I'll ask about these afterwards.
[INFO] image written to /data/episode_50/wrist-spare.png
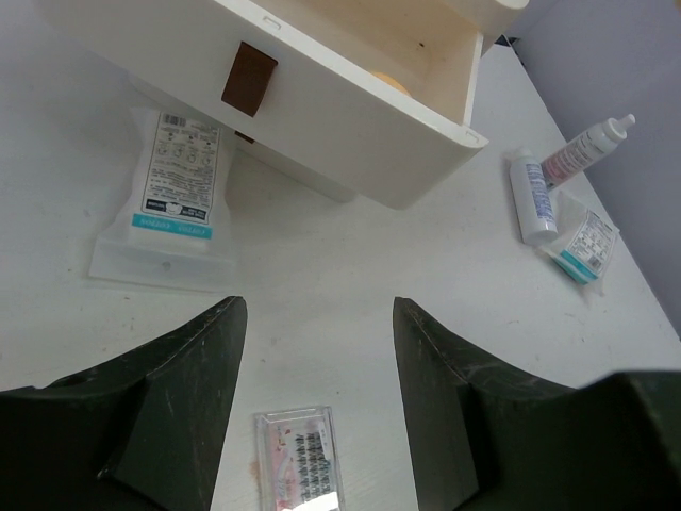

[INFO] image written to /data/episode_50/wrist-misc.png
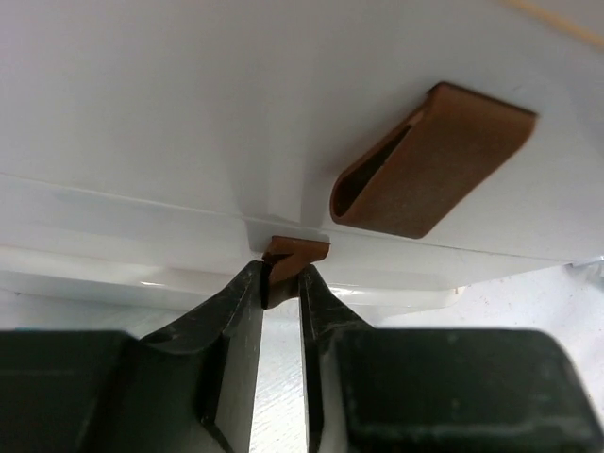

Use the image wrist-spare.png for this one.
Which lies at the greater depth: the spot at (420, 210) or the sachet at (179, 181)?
The spot at (420, 210)
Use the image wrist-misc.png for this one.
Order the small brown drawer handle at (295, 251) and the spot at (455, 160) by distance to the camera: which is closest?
The spot at (455, 160)
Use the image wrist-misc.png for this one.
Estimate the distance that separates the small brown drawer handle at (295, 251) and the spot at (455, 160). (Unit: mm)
72 millimeters
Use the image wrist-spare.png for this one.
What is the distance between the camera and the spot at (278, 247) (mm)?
413 millimeters
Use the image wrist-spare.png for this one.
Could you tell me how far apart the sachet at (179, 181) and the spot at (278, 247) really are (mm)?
113 millimeters
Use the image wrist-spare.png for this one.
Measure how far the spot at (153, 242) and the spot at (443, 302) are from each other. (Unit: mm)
311 millimeters
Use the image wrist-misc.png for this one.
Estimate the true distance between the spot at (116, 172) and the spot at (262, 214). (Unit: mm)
39 millimeters
